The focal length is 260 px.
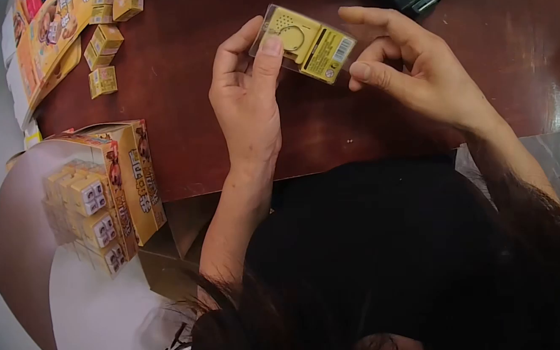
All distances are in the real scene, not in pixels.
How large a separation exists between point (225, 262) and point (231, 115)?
172mm

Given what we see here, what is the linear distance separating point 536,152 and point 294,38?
128.7 cm

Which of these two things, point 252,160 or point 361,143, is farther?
point 361,143

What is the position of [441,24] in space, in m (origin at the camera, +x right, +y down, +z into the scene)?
(0.198, -0.203, 0.251)

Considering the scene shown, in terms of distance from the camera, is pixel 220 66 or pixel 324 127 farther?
pixel 324 127

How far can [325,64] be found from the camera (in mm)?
222

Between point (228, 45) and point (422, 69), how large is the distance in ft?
0.566

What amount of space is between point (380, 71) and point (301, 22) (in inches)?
3.25

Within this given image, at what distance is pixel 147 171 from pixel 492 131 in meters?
0.500

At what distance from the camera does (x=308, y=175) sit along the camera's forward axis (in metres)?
0.378

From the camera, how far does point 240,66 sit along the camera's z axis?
0.826ft

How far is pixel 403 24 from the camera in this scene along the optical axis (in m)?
0.165

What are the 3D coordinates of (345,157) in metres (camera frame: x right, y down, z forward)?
(0.093, -0.025, 0.360)

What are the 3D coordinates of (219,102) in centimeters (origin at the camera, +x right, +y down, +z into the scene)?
(-5.8, -6.6, 23.2)

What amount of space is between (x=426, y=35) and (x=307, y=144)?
22.6 cm

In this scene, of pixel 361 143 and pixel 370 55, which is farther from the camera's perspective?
pixel 361 143

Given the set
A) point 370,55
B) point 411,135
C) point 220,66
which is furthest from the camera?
point 411,135

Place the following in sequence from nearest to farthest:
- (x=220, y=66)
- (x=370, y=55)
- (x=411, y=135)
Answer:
1. (x=370, y=55)
2. (x=220, y=66)
3. (x=411, y=135)

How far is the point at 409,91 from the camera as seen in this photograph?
182 millimetres

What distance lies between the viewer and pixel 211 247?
318mm

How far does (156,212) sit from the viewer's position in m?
0.456

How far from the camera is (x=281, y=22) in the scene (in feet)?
0.659

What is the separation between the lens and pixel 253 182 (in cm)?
25.9
